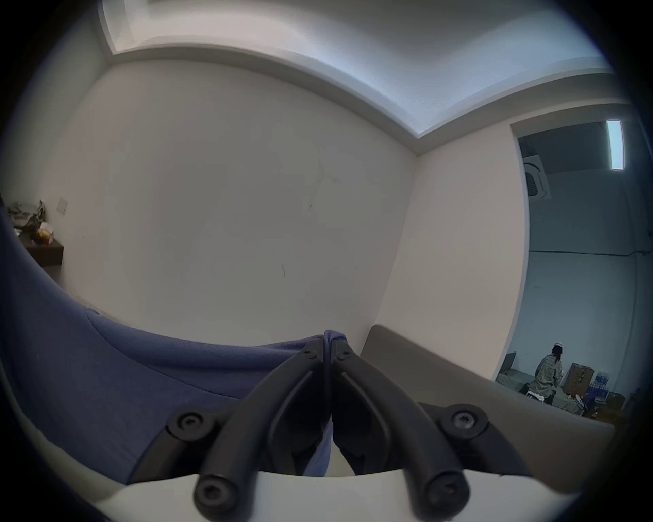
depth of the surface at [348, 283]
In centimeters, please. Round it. 116
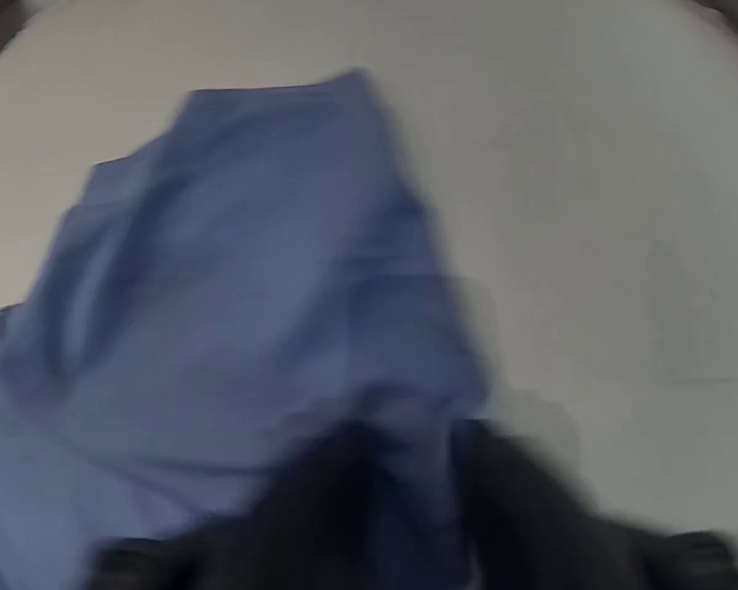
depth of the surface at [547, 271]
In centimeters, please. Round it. 13
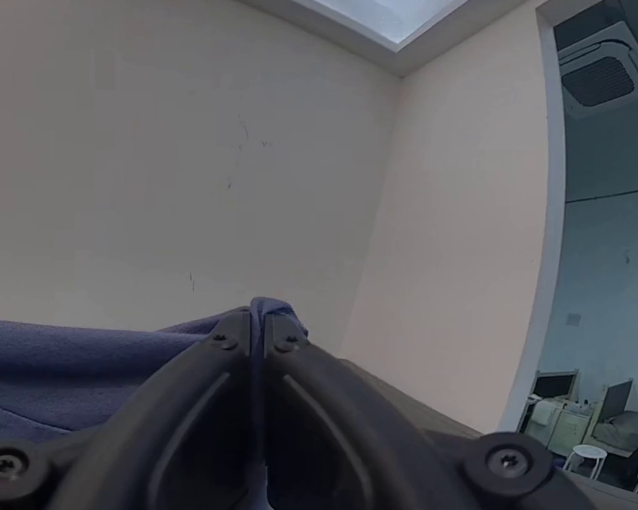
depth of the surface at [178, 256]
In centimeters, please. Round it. 125
